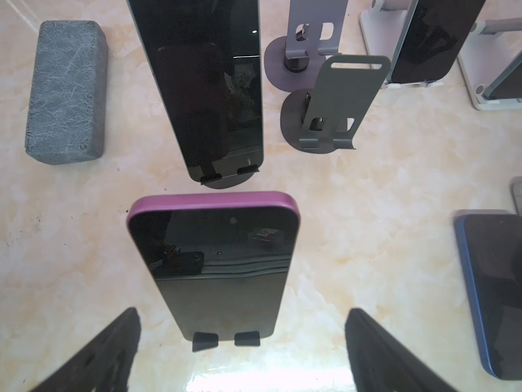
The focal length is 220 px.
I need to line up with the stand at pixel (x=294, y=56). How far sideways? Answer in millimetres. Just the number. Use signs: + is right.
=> 56
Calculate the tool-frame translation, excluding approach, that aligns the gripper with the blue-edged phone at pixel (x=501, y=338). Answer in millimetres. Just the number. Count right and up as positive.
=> (249, -121)
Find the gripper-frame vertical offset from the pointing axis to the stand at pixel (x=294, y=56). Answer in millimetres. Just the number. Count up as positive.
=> 107
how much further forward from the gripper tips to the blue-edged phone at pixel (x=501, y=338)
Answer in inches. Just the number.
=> 2.6
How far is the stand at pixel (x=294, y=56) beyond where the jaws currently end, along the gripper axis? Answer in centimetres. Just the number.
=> 21.2
